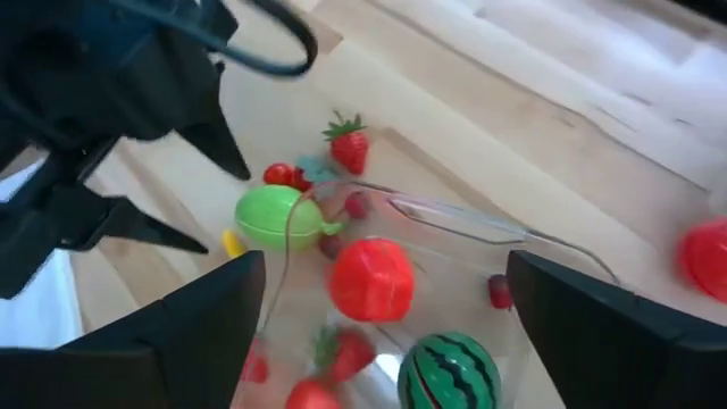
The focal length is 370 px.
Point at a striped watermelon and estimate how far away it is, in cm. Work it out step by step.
Position in the image: (446, 366)
Edge pixels: (399, 370), (498, 370)
Span in the image = 498 − 399 = 99 px
Real span ≈ 5.9 cm
Distance from the camera = focal length × real span / span in the image = 370 × 5.9 / 99 = 22.1 cm
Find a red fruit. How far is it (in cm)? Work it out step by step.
Position in the image: (369, 278)
Edge pixels: (372, 239), (372, 322)
Span in the image = 322 − 239 = 83 px
Real span ≈ 5.4 cm
Distance from the camera = focal length × real span / span in the image = 370 × 5.4 / 83 = 24.1 cm
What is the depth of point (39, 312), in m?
0.335
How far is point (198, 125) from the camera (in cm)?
22.8
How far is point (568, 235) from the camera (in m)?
0.272
